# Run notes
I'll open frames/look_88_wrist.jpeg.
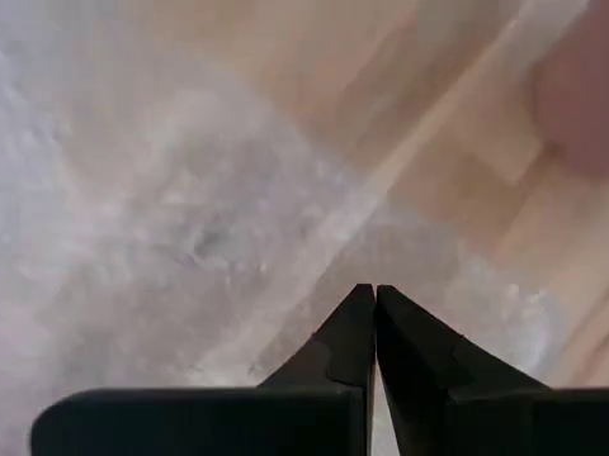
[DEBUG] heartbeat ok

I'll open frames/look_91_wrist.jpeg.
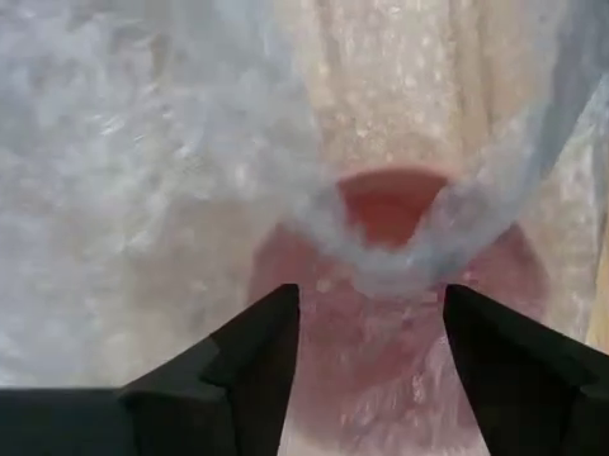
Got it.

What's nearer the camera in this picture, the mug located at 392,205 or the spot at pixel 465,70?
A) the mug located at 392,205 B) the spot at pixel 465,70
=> A) the mug located at 392,205
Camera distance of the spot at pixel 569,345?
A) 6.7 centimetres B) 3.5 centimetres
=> A) 6.7 centimetres
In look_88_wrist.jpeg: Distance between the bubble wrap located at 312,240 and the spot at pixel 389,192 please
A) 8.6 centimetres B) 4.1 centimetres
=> B) 4.1 centimetres
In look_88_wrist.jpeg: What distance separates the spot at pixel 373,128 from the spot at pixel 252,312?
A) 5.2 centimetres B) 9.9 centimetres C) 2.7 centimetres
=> B) 9.9 centimetres
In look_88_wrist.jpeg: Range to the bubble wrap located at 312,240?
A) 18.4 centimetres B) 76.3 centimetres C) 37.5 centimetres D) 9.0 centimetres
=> A) 18.4 centimetres
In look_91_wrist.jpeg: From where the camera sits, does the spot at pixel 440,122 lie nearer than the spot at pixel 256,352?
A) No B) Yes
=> A) No
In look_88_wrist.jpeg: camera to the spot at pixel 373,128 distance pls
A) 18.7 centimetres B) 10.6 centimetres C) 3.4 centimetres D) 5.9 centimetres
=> A) 18.7 centimetres
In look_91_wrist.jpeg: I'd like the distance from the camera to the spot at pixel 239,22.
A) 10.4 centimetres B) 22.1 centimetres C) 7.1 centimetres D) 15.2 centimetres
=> B) 22.1 centimetres
